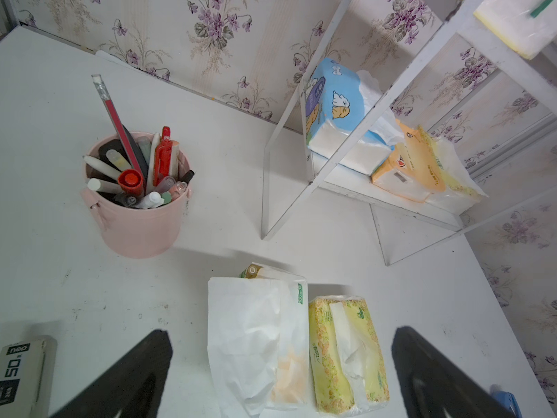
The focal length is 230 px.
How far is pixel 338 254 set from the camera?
45.2 cm

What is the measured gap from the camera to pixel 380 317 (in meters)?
0.423

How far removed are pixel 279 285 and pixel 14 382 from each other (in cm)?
24.3

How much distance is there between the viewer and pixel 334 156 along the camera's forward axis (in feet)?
0.782

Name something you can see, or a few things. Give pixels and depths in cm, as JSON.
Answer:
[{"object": "pen cup", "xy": [134, 224], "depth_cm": 23.4}]

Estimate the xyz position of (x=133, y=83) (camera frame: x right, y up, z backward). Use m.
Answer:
(-0.268, 0.217, -0.437)

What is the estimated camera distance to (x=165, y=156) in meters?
0.246

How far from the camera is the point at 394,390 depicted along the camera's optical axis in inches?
14.46

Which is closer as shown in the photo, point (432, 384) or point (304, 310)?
point (432, 384)

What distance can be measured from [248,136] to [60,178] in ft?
1.027

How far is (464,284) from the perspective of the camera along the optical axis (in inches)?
23.19

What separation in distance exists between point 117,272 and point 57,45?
401 millimetres

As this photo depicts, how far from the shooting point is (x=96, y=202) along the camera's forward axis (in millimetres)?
216

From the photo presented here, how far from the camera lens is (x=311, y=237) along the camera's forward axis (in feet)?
1.451

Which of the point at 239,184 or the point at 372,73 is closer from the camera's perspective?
the point at 239,184

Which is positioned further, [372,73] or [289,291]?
[372,73]

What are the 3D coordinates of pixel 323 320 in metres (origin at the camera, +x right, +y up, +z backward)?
(0.062, -0.143, -0.324)

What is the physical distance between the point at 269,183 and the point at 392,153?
232 millimetres
